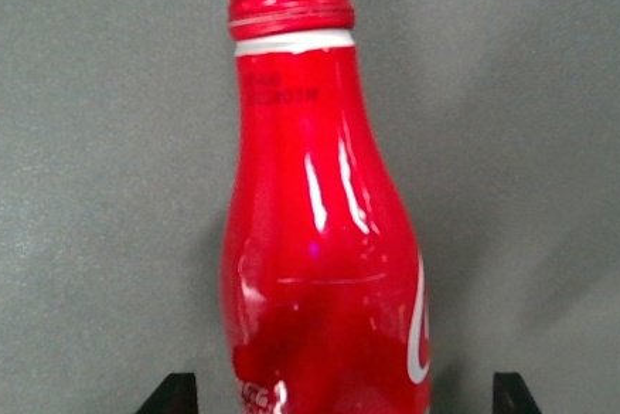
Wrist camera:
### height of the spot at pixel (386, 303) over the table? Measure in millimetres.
47

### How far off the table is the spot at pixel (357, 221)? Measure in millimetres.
45

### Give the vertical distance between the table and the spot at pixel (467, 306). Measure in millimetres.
0

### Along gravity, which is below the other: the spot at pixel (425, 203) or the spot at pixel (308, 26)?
spot at pixel (425, 203)

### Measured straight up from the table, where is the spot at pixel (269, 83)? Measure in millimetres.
38

